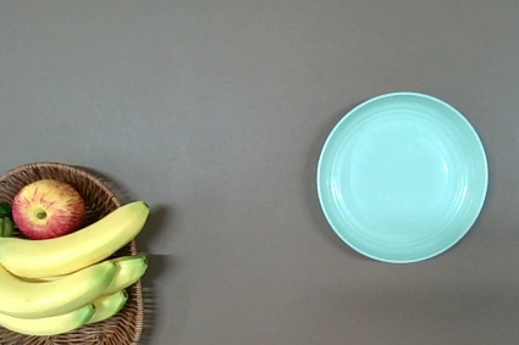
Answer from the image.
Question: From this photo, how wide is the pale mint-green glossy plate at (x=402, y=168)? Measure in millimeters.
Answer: 198 mm

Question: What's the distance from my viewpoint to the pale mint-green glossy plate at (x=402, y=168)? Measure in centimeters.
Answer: 57.1 cm

